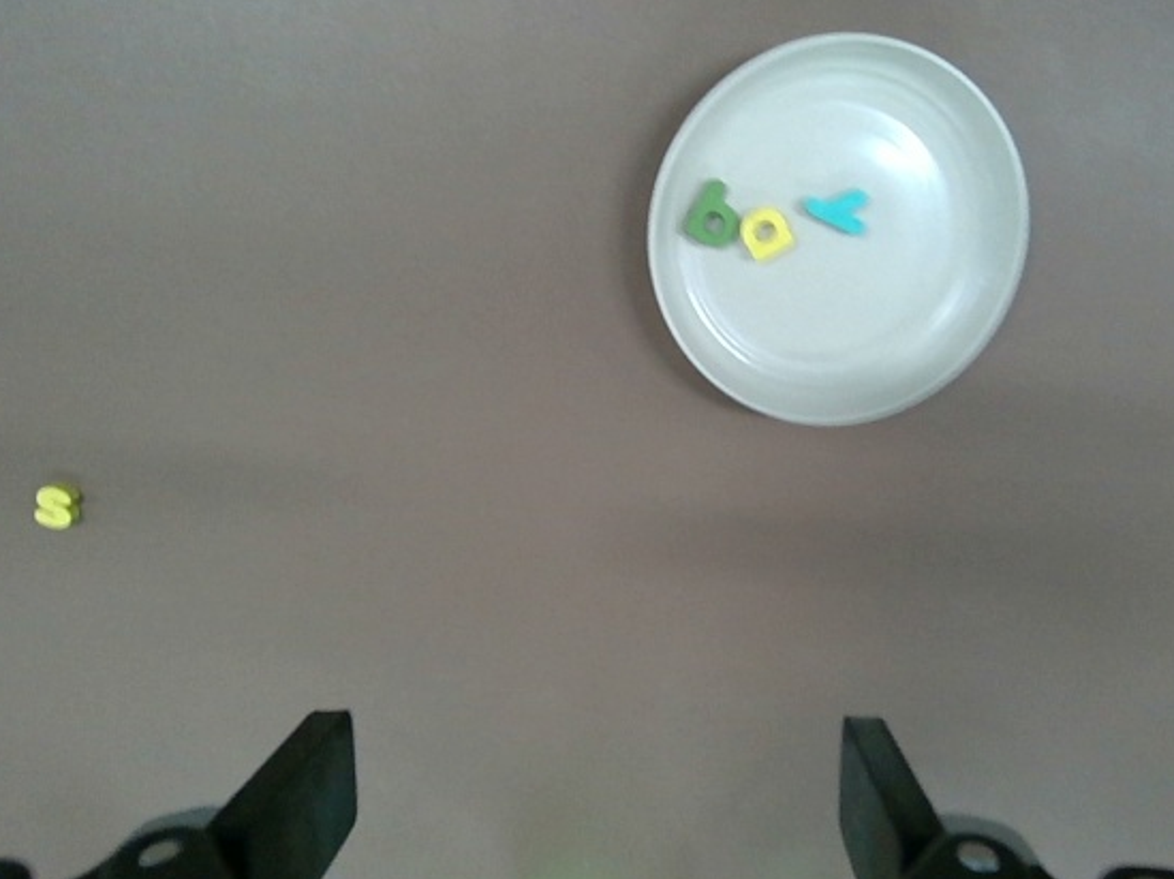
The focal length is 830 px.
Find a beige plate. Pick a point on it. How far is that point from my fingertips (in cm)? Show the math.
Where the fingertips would meet: pixel (605, 734), depth ≈ 16.4 cm
Beige plate: pixel (869, 324), depth ≈ 46.3 cm
Forward = object depth − fingertip depth = 46.3 − 16.4 = 29.9 cm
Right of the fingertips ≈ 12.8 cm
Down from the fingertips ≈ -12.1 cm
Total distance = √(forward² + right² + down²) = √(29.9² + 12.8² + (-12.1)²) = 34.7 cm
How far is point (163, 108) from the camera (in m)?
0.42
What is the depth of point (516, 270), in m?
0.45
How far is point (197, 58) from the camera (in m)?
0.41
